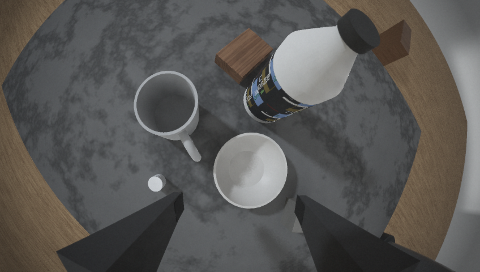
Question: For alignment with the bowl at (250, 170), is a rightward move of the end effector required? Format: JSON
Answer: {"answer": true}

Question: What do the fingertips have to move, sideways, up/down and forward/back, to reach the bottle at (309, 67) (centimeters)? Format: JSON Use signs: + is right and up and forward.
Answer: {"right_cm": 5.3, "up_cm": 11.2, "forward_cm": -0.9}

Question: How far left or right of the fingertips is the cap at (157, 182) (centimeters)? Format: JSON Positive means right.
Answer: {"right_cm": -10.9}

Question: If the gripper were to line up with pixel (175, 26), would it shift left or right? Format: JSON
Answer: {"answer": "left"}

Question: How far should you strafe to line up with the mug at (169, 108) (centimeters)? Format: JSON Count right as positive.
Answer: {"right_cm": -10.2}

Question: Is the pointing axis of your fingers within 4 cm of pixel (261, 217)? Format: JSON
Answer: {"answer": false}

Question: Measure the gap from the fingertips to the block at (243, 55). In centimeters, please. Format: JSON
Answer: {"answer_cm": 20.7}

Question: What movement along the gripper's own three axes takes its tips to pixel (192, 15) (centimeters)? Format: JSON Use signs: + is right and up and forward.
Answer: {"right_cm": -8.5, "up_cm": 25.0, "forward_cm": 16.1}

